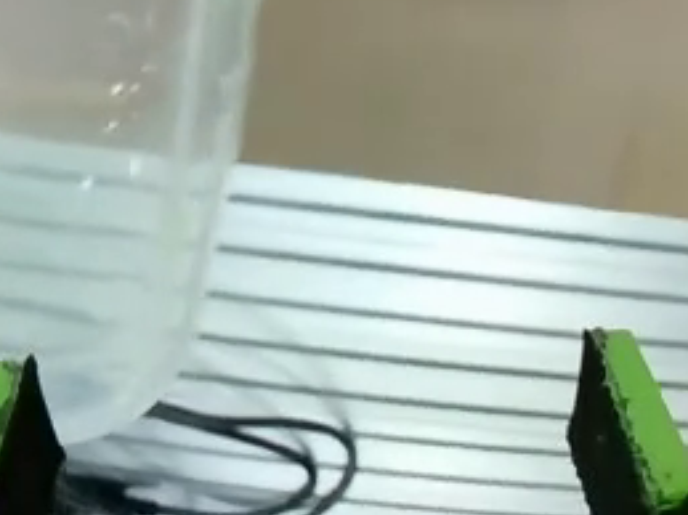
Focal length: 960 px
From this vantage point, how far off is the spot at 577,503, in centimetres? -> 56.9 cm.
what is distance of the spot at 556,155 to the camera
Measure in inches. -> 9.7 in.
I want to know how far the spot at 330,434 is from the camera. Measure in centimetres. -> 53.3 cm.
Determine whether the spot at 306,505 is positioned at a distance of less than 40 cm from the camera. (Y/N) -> N.
